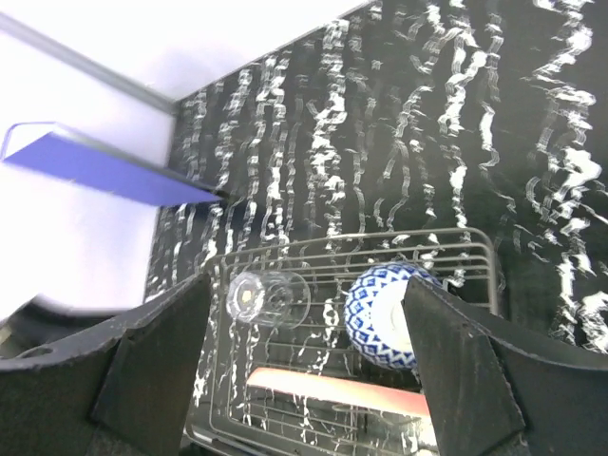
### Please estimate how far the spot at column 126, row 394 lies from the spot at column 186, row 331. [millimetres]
38 millimetres

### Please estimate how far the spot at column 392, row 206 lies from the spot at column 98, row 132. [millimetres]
701 millimetres

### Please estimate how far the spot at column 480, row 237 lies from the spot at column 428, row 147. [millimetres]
140 millimetres

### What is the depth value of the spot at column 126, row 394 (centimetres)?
8.3 centimetres

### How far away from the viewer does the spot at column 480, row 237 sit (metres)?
0.429 metres

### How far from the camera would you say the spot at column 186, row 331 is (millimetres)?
121 millimetres

